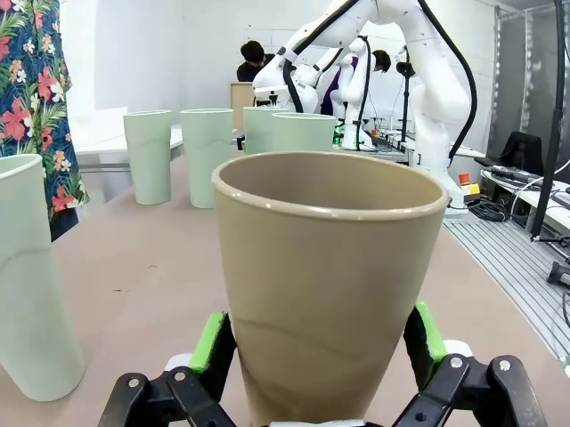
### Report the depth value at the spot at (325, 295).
Maybe 8.0 cm.

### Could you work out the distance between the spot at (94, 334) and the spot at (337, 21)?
About 85.4 cm, straight-line.

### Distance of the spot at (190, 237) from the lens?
Roughly 42.2 cm.

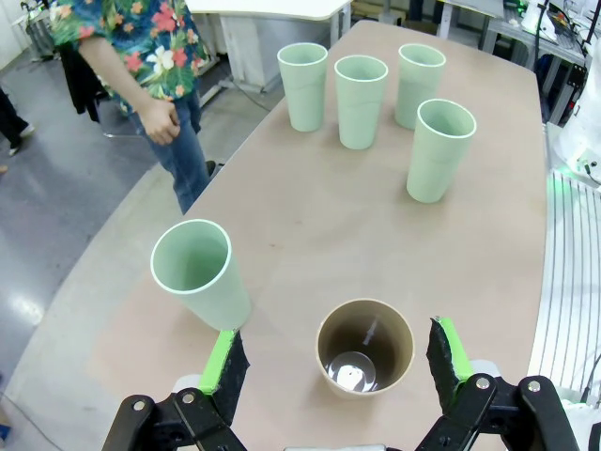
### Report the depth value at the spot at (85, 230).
Maybe 174.0 cm.

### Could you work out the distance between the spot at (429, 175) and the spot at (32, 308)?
About 203.9 cm, straight-line.

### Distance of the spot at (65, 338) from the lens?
Roughly 136.8 cm.

